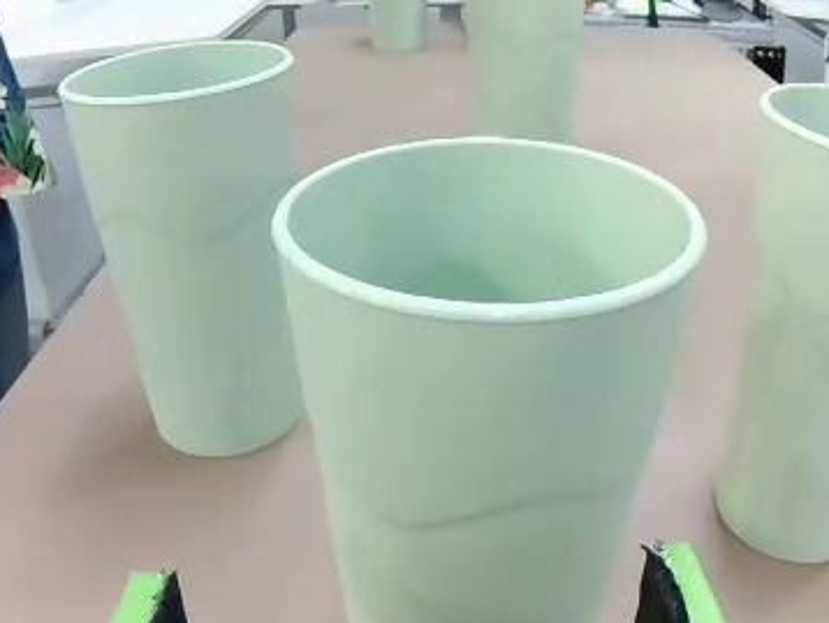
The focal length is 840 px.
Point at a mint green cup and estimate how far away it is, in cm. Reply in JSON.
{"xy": [404, 262], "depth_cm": 21.6}
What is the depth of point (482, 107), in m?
0.585
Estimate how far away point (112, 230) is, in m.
0.310
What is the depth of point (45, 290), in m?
2.318
